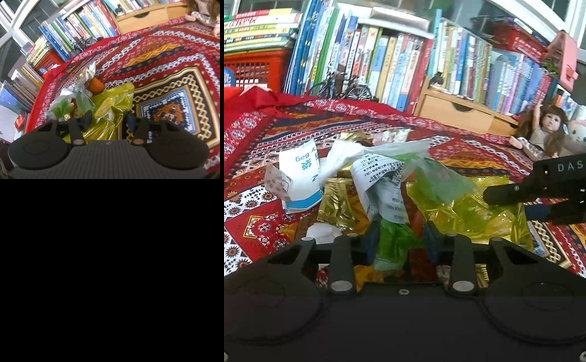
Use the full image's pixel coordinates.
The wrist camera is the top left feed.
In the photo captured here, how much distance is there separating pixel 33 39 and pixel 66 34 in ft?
1.772

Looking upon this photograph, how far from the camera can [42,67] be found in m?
0.573

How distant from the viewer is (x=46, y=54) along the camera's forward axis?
1.581 ft

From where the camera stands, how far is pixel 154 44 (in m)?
0.298

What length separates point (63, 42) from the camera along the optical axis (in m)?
0.480

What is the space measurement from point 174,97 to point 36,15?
3.401 ft

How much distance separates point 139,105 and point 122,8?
425 mm

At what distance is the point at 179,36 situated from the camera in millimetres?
256

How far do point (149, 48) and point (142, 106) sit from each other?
0.668 feet

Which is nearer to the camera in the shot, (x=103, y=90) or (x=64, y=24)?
(x=103, y=90)

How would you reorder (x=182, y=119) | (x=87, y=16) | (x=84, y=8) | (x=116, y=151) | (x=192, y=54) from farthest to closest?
(x=87, y=16), (x=84, y=8), (x=192, y=54), (x=182, y=119), (x=116, y=151)

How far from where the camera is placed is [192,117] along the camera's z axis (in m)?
0.138

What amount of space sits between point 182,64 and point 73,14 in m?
0.498

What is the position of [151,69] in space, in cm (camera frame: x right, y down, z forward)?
(11.0, -4.7, 24.9)

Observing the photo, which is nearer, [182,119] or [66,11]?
[182,119]

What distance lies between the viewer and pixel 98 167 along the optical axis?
37mm

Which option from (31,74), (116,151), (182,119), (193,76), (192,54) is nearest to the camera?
(116,151)

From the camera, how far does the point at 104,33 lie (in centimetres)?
48.0

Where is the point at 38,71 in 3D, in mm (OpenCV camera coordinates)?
(-489, -111, 588)

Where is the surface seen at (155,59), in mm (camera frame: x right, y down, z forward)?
(132, -80, 260)

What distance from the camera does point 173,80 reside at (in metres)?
0.201

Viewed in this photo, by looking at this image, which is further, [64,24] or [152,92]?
[64,24]

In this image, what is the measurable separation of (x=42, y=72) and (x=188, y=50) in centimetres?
80.0
